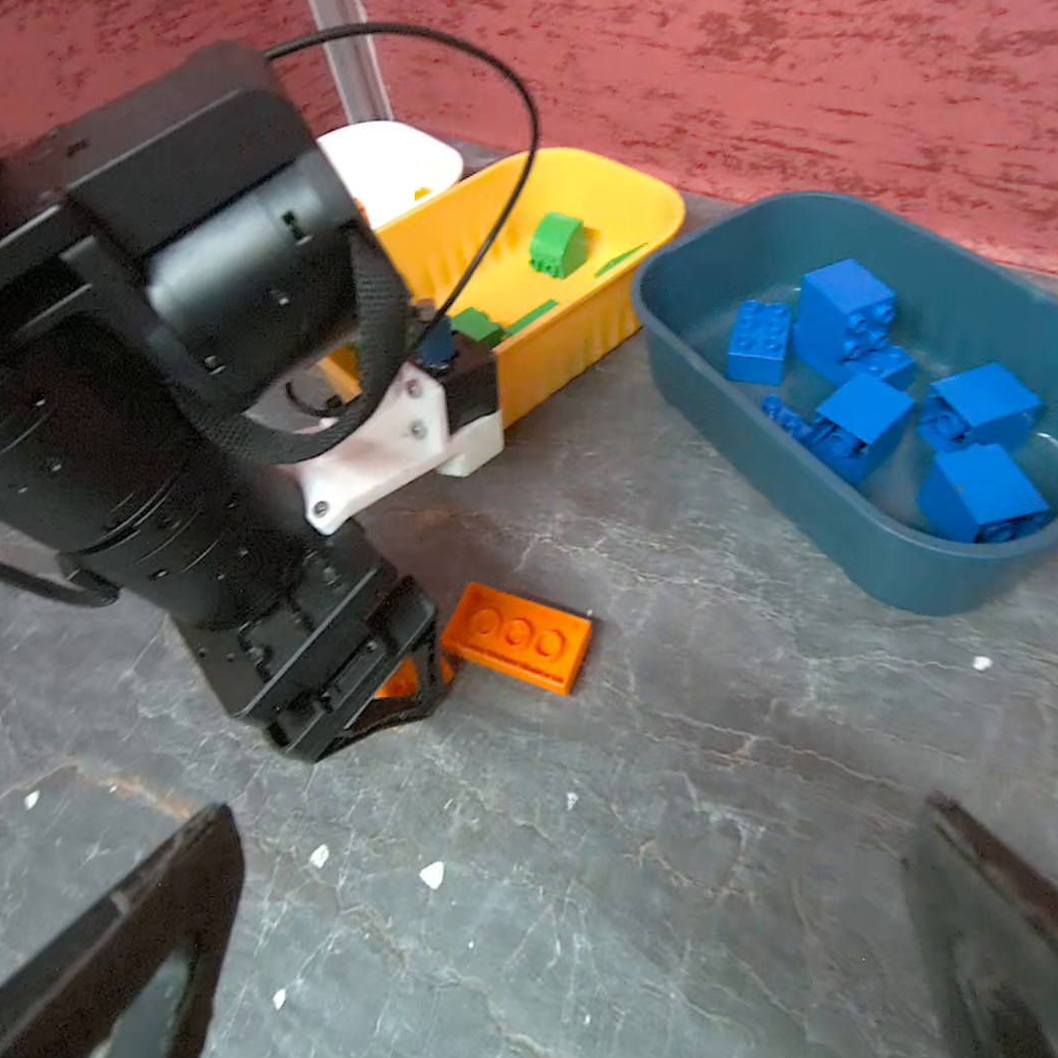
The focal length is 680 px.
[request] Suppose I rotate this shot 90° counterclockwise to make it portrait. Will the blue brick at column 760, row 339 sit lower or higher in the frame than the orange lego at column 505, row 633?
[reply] higher
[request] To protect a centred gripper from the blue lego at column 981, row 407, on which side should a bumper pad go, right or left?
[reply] right
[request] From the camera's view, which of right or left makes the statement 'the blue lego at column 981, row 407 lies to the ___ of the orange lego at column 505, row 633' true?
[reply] right
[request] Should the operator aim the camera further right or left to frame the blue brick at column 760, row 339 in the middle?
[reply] right
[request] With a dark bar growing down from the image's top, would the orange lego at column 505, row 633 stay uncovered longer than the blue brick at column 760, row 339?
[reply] yes
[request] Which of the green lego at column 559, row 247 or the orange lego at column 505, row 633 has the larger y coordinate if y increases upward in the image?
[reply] the green lego
